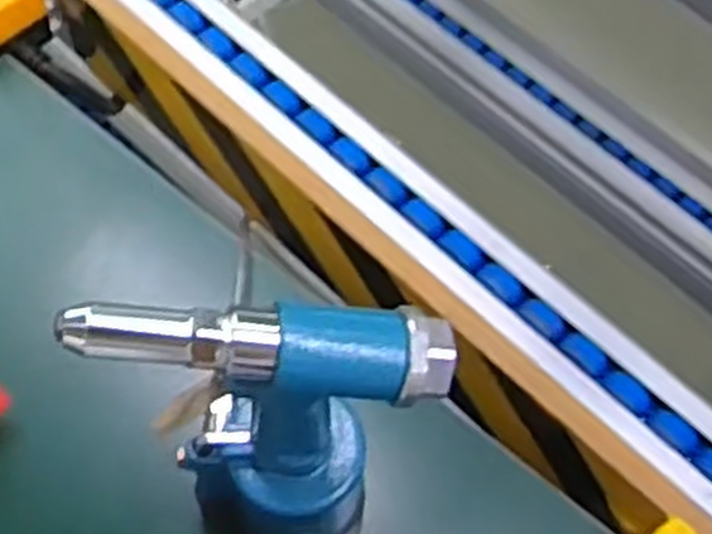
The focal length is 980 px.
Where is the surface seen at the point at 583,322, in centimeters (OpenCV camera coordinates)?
(15.8, 3.9, 69.4)

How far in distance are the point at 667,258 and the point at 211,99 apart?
0.693 meters

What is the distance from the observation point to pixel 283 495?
526mm

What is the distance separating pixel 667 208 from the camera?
4.004 ft

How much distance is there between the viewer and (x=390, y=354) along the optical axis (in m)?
0.415

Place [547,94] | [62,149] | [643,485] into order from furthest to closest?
[547,94] > [62,149] > [643,485]

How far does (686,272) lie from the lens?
122.5 cm

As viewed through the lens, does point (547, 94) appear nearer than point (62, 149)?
No

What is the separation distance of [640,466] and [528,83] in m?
0.851

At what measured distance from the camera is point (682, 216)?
1200mm

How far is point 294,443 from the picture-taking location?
19.80 inches

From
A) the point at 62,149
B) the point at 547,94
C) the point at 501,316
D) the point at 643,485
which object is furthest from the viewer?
the point at 547,94

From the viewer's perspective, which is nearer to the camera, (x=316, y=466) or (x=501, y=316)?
(x=316, y=466)

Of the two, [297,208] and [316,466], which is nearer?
[316,466]

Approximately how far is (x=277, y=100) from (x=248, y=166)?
2.69 inches

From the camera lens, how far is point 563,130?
1.329 metres

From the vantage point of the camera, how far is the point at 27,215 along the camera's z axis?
0.801 metres

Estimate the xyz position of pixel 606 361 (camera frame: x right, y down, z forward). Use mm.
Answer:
(172, 66, 687)

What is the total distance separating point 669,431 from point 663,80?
1284 mm

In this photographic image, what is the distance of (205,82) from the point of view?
30.98 inches

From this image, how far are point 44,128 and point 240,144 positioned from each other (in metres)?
0.172

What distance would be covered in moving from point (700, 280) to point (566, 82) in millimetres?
330

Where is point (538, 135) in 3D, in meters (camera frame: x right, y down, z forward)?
(0.246, -0.177, 1.359)
